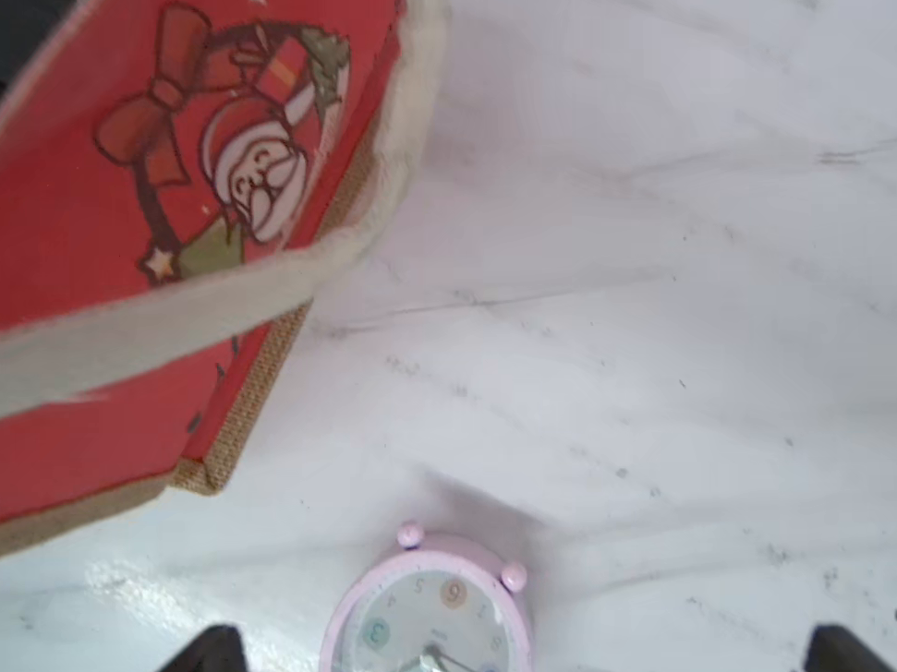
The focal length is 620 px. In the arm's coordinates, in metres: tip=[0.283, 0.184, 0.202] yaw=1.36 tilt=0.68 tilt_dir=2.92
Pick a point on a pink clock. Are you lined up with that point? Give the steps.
Pink clock: at (429, 666)
Spot straight below the gripper: (522, 529)
Error right in the picture ≈ -0.037 m
Error up in the picture ≈ -0.049 m
Picture right, in the arm's axes = (cos(yaw), sin(yaw)) = (cos(1.36), sin(1.36)) = (0.209, 0.978)
Picture up, in the arm's axes = (-sin(yaw), cos(yaw)) = (-0.978, 0.209)
Move = error right × picture right + error up × picture up = -0.037 × (0.209, 0.978) + (-0.049) × (-0.978, 0.209) = (0.040, -0.046) m
Goal = tip + move = (0.283, 0.184) + (0.040, -0.046) = (0.323, 0.138) m
Length of the move = √(0.040² + (-0.046)²) = 0.061 m
Lined up (within 0.02 m)? 0.061 ≥ 0.02, so no
